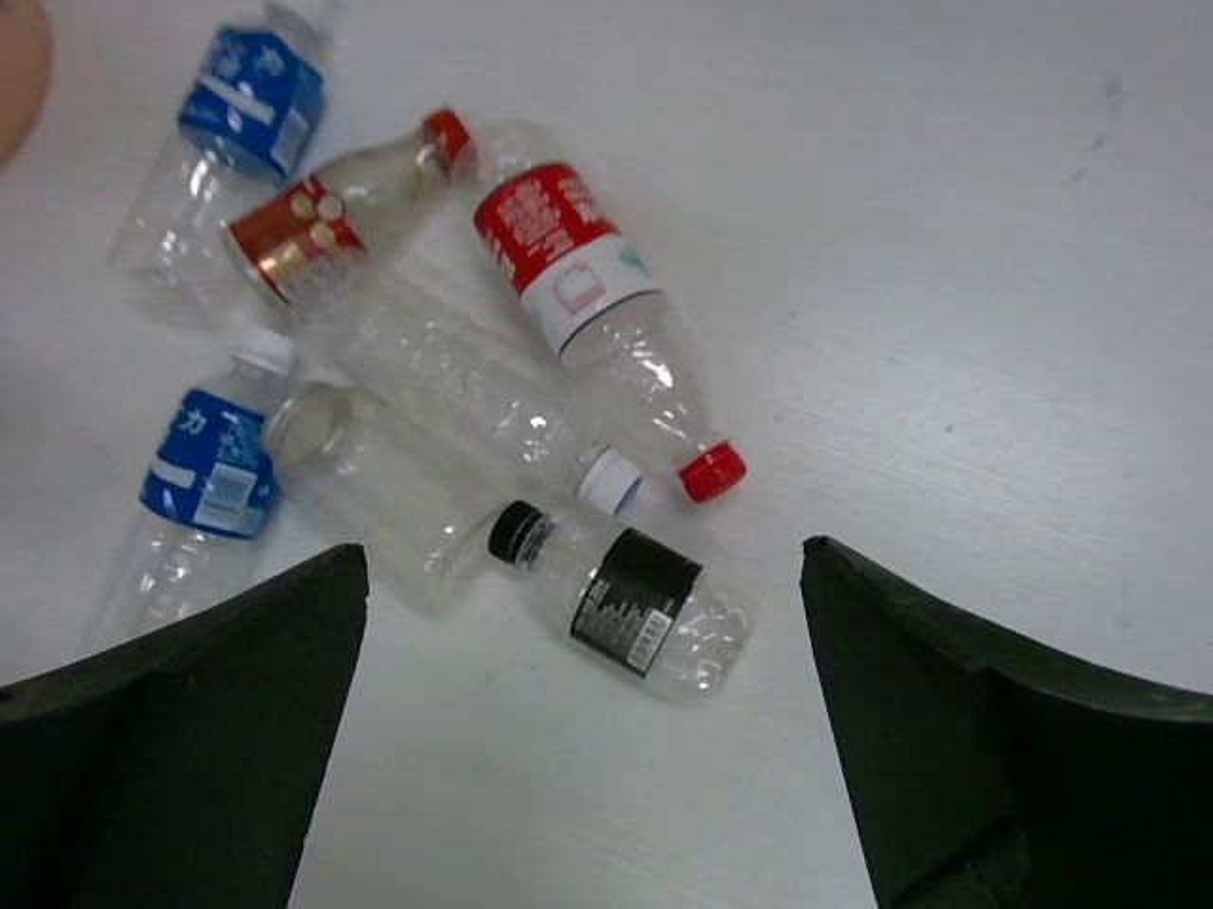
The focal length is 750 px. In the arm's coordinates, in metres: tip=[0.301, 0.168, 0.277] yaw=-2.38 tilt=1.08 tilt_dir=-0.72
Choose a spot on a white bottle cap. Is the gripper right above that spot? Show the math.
White bottle cap: pixel (613, 481)
Going straight down, the gripper lands at: (672, 586)
Gap right in the image ≈ -0.029 m
Gap up in the image ≈ 0.051 m
Image right, in the arm's axes = (cos(yaw), sin(yaw)) = (cos(-2.38), sin(-2.38)) = (-0.724, -0.690)
Image up, in the arm's axes = (-sin(yaw), cos(yaw)) = (0.690, -0.724)
Move = gap right × image right + gap up × image up = -0.029 × (-0.724, -0.690) + 0.051 × (0.690, -0.724) = (0.056, -0.017) m
Target = tip + move = (0.301, 0.168) + (0.056, -0.017) = (0.357, 0.151) m
Distance to move = √(0.056² + (-0.017)²) = 0.059 m
Lined up (within 0.02 m)? 0.059 ≥ 0.02, so no
